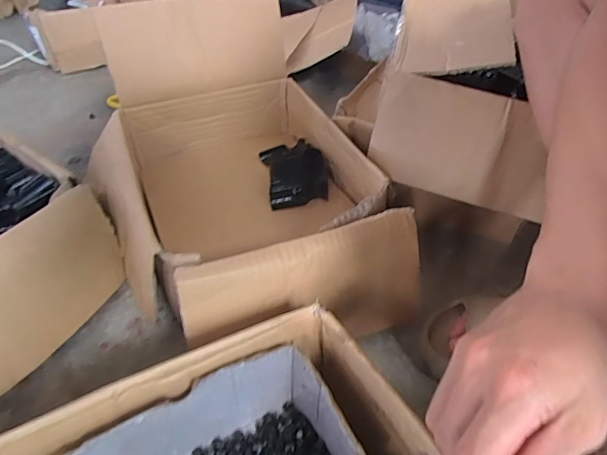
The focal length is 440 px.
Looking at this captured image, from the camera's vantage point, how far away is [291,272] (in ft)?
1.437

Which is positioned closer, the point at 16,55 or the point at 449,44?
the point at 449,44

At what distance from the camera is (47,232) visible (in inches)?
18.91

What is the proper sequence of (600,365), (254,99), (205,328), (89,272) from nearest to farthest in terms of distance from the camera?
1. (600,365)
2. (205,328)
3. (89,272)
4. (254,99)

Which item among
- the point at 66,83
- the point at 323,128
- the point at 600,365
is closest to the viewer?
the point at 600,365

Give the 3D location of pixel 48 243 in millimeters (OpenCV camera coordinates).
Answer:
(-276, 17, 483)

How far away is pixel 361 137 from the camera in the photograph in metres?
0.627

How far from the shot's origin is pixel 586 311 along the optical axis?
0.243m

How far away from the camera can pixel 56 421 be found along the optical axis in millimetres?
316

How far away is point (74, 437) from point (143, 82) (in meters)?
0.480

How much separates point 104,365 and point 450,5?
2.181 ft

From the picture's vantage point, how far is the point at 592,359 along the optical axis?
0.726 ft

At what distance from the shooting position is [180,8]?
1.991ft

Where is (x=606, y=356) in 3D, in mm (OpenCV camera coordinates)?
(157, 67, 226)

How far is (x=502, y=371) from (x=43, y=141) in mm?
859

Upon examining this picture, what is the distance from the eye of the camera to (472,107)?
533mm

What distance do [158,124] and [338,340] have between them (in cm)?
47.8

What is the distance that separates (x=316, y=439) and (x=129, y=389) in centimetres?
16.8

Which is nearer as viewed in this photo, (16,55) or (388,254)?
(388,254)

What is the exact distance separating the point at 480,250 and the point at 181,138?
1.612 feet

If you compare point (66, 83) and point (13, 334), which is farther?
point (66, 83)

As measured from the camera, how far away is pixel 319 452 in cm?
38.8

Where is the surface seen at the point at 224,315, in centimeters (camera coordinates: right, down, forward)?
(-7.5, 8.3, 42.3)
